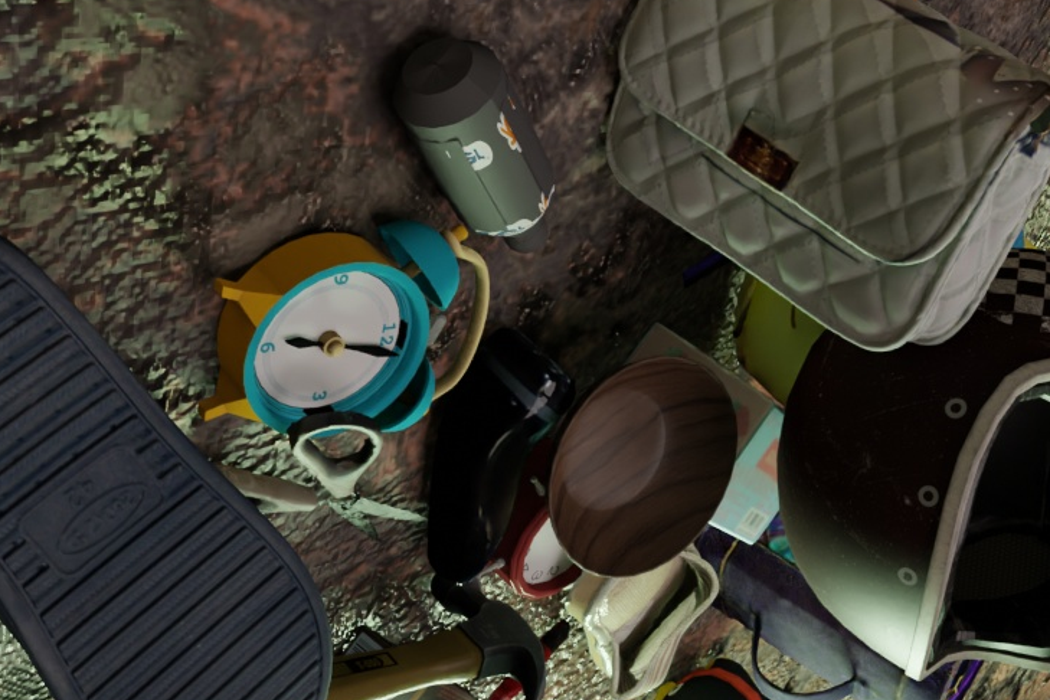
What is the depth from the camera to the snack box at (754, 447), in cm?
77.2
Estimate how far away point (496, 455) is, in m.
0.646
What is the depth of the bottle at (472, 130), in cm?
55.0
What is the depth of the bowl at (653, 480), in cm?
67.8
